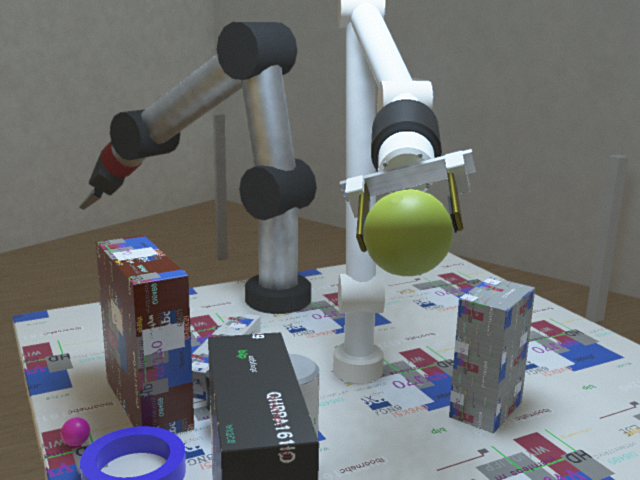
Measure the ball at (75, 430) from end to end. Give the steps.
True span: about 3.0 cm
Opposite edges: (75, 417), (75, 445)
Span in the image = 445 - 417 = 28 px
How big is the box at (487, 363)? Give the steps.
True span: about 18.1 cm
Opposite edges: (480, 428), (498, 279)
Span in the image = sqrt((498 - 480)^2 + (428 - 279)^2) = 150 px
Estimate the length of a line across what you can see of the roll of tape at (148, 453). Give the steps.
True span: about 10.5 cm
Opposite edges: (83, 453), (184, 453)
Span in the image = 184 - 83 = 101 px
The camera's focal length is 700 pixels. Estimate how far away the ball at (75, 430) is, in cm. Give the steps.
Distance = focal length * true span / span in the image = 700 * 3.0 / 28 = 75.0 cm
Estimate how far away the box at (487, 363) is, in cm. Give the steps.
Distance = focal length * true span / span in the image = 700 * 18.1 / 150 = 84.5 cm
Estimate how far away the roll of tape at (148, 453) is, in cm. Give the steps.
Distance = focal length * true span / span in the image = 700 * 10.5 / 101 = 72.8 cm
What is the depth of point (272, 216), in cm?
110.3
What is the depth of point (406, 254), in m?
0.553
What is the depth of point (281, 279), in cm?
115.8
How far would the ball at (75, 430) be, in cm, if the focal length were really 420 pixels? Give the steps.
Distance = focal length * true span / span in the image = 420 * 3.0 / 28 = 45.0 cm
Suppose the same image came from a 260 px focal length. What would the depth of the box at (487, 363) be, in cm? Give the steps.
Distance = focal length * true span / span in the image = 260 * 18.1 / 150 = 31.4 cm
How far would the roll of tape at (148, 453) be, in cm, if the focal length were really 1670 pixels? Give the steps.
Distance = focal length * true span / span in the image = 1670 * 10.5 / 101 = 173.6 cm
